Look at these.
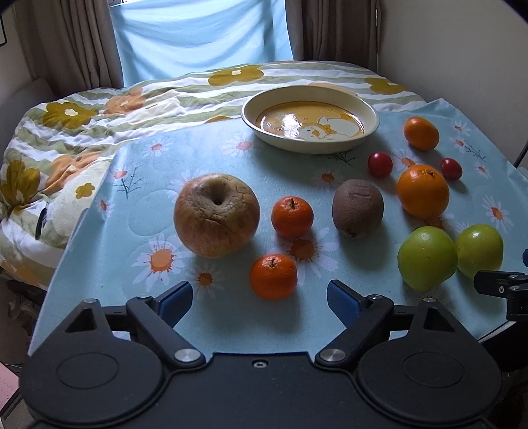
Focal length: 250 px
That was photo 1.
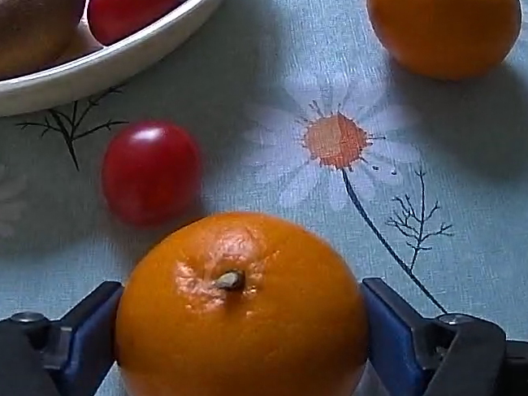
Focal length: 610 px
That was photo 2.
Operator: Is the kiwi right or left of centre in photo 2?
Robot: left
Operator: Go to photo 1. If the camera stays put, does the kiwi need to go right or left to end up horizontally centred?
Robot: left
